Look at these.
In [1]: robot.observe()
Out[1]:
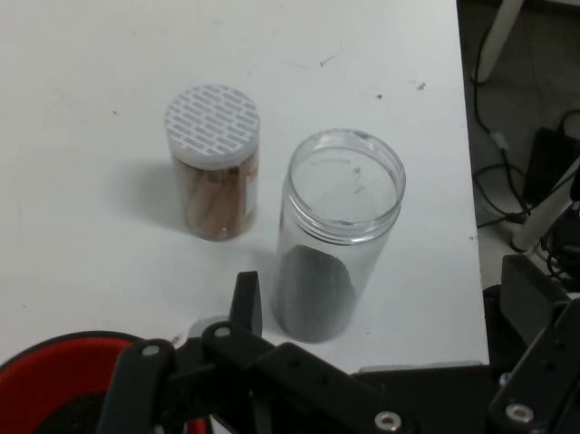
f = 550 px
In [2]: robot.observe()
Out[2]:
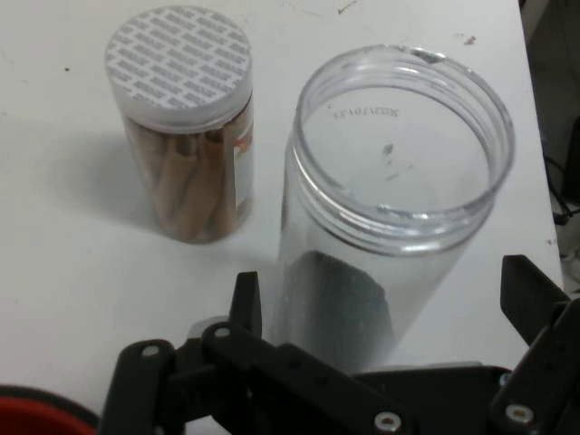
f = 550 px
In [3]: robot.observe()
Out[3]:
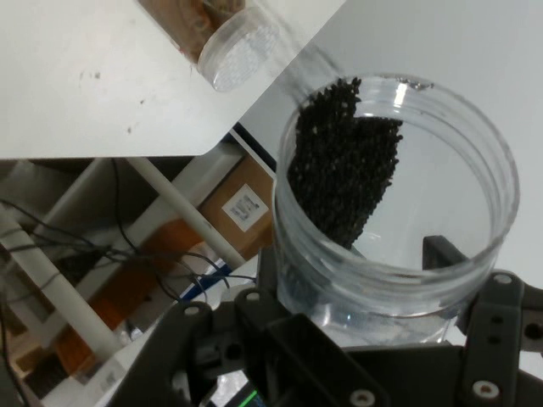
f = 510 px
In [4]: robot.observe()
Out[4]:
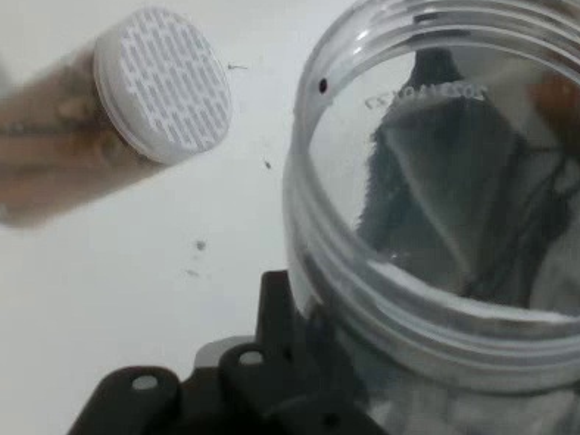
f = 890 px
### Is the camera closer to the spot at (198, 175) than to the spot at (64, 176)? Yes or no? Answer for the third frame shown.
yes

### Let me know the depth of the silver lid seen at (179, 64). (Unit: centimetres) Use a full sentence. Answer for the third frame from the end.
The camera sees the silver lid seen at (179, 64) at a depth of 24 centimeters.

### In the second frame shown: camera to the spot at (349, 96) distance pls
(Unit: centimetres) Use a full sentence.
Judging by eye, the spot at (349, 96) is 16 centimeters from the camera.

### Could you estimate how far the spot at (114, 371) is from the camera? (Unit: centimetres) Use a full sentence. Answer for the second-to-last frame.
Judging by eye, the spot at (114, 371) is 73 centimeters from the camera.

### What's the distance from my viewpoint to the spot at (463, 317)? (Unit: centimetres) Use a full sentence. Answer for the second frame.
Seen from the camera, the spot at (463, 317) lies at a depth of 31 centimeters.

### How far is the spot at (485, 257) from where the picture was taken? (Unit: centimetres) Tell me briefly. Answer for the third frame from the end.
The camera depth at the spot at (485, 257) is 33 centimeters.

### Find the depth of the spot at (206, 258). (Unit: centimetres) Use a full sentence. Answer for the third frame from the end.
The distance from the camera to the spot at (206, 258) comes out to 32 centimeters.

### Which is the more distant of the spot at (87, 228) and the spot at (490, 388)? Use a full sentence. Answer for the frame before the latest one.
Between the spot at (490, 388) and the spot at (87, 228), the one that lies farther from the camera is the spot at (87, 228).

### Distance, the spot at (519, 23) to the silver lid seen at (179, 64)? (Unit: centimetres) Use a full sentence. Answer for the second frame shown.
The distance separating the spot at (519, 23) and the silver lid seen at (179, 64) is roughly 32 centimeters.

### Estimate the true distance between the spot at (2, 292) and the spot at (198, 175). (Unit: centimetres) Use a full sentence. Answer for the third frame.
Between the spot at (2, 292) and the spot at (198, 175), the distance is 71 centimeters.

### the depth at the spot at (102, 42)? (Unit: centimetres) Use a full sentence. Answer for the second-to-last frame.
In camera coordinates, the spot at (102, 42) has a depth of 44 centimeters.

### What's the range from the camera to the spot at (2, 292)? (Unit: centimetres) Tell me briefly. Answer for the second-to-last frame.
The spot at (2, 292) is at a depth of 149 centimeters.

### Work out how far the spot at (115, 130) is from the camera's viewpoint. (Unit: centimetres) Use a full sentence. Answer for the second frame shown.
The distance from the camera to the spot at (115, 130) is 37 centimeters.

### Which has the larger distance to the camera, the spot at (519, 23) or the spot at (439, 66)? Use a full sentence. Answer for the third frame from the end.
In terms of distance to the camera, between the spot at (519, 23) and the spot at (439, 66) the larger belongs to the spot at (519, 23).

